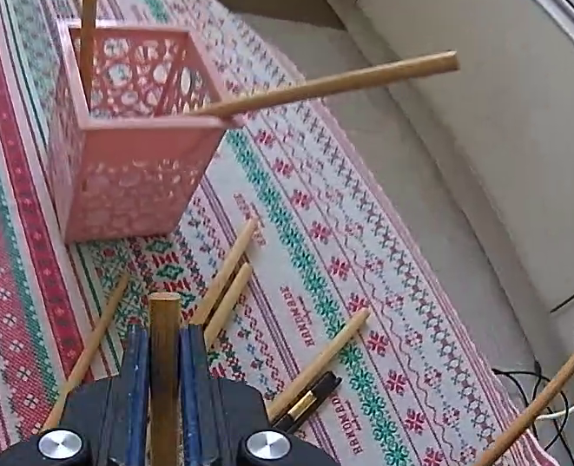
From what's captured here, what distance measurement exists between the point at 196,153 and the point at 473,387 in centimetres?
25.4

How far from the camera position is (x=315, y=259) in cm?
35.7

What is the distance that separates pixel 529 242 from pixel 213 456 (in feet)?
2.71

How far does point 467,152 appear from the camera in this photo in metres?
0.89

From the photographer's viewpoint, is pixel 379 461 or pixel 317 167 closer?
pixel 379 461

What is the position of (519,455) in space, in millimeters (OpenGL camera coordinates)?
(177, -158, -342)

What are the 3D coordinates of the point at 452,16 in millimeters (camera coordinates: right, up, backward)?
(312, 375, -874)

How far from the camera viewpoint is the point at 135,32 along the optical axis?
25.5cm

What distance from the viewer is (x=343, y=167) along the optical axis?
1.397ft

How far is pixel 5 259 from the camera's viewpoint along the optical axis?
0.843 ft

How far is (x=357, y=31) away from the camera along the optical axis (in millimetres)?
1124

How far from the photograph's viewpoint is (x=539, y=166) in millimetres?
771

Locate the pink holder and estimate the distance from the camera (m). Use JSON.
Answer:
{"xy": [132, 136], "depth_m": 0.221}

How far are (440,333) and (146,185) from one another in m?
0.23

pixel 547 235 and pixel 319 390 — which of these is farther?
pixel 547 235

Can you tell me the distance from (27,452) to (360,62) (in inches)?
44.06

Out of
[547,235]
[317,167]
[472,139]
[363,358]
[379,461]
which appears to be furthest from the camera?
[472,139]

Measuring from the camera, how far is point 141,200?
0.27m
